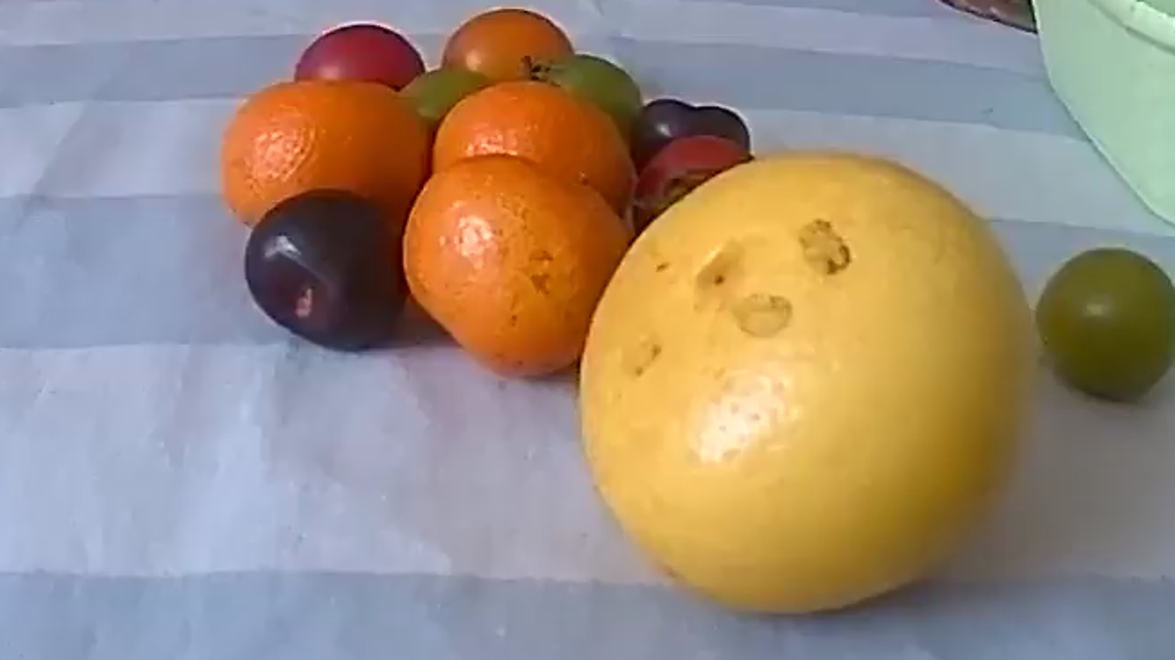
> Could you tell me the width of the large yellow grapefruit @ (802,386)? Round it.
~6 centimeters
